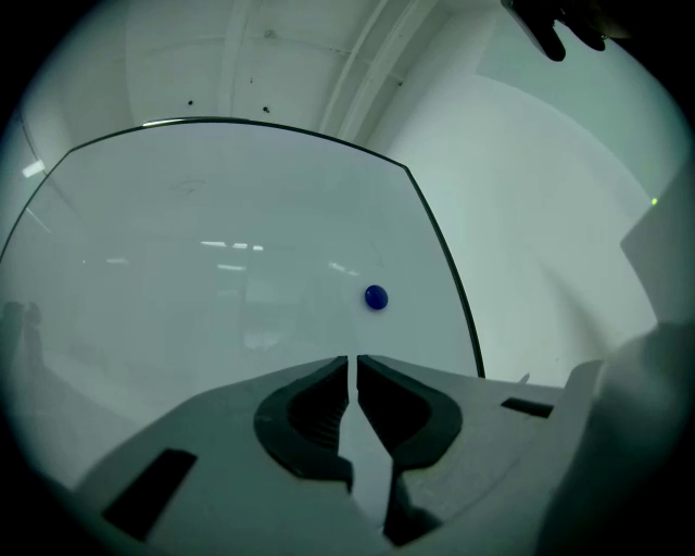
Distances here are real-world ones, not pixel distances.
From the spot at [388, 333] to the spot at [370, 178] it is 303 millimeters.
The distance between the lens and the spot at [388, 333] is 178 millimeters.
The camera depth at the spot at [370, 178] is 312 millimeters.
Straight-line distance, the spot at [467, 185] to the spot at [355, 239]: 853 millimeters.
